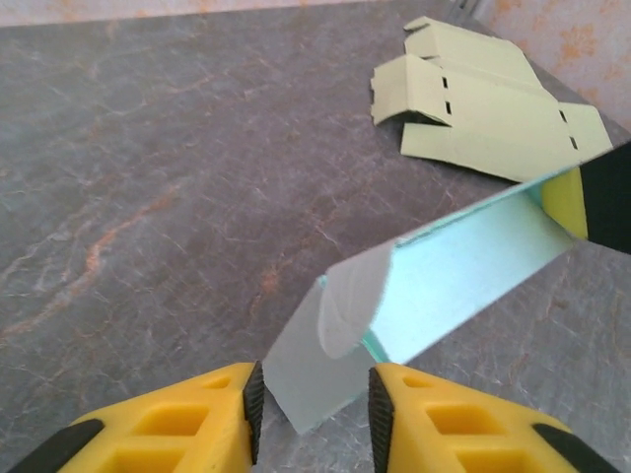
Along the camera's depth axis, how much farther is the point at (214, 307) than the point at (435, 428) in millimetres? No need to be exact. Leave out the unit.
183
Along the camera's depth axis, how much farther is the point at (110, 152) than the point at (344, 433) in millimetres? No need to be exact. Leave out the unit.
79
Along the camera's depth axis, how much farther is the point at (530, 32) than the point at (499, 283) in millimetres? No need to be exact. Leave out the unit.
472
